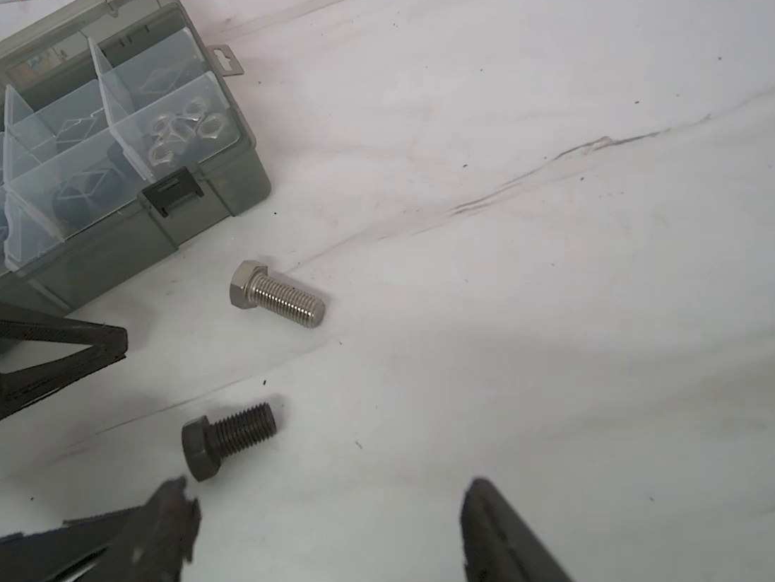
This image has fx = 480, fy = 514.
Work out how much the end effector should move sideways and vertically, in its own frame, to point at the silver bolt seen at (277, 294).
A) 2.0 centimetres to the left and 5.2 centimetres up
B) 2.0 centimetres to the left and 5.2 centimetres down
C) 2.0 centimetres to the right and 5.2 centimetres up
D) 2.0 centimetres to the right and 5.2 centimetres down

B) 2.0 centimetres to the left and 5.2 centimetres down

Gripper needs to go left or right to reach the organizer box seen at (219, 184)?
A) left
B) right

A) left

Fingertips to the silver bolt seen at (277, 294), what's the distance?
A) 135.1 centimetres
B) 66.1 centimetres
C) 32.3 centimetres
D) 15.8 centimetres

D) 15.8 centimetres

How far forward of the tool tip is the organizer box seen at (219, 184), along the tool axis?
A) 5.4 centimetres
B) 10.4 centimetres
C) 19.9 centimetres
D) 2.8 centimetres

C) 19.9 centimetres

